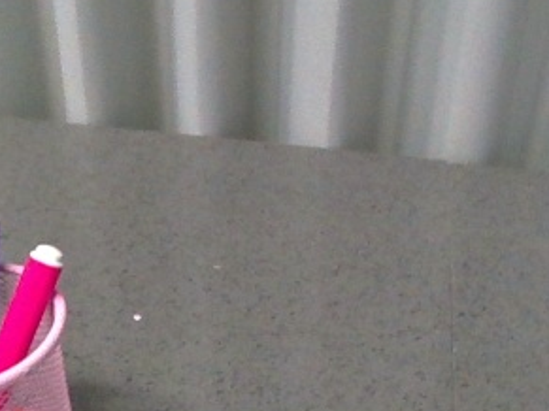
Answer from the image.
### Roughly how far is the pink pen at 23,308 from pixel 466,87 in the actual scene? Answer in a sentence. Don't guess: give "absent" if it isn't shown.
The pink pen at 23,308 and pixel 466,87 sit about 45.1 cm from each other.

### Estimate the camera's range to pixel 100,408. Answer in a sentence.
Relative to the camera, pixel 100,408 sits at a depth of 39.3 cm.

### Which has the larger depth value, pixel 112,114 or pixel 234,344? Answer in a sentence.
Comparing pixel 112,114 with pixel 234,344, the object at greater depth is pixel 112,114.

